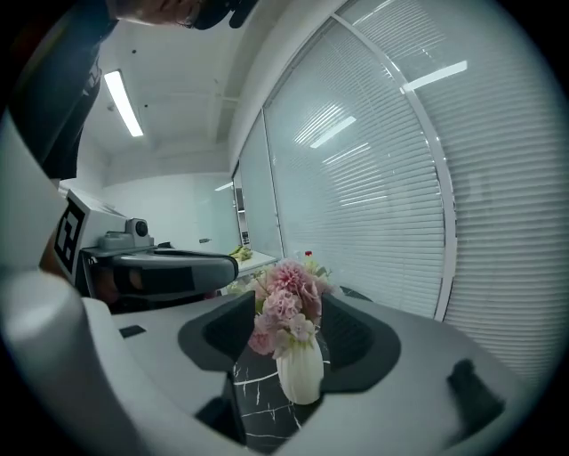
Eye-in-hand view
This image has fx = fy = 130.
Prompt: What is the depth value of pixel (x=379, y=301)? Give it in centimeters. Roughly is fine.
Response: I'd estimate 51 cm.

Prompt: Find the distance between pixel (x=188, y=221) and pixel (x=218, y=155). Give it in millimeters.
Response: Just about 1712 mm.

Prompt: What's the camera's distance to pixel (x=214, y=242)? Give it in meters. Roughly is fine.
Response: Roughly 2.67 m.

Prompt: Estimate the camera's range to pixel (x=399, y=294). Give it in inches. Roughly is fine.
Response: Depth: 17 in.

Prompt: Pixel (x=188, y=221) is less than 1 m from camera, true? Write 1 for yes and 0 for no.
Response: 0

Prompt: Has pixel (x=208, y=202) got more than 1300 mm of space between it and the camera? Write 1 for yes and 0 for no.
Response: 1

